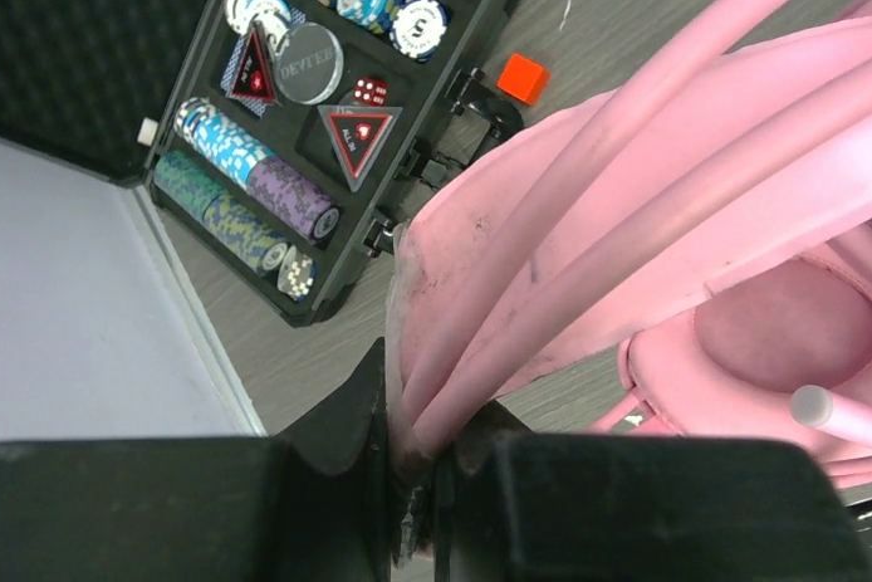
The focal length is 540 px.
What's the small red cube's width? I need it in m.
0.031 metres.
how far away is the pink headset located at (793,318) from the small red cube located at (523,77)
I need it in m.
0.258 metres.
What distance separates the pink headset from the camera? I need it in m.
0.169 metres.
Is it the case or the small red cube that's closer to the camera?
The small red cube.
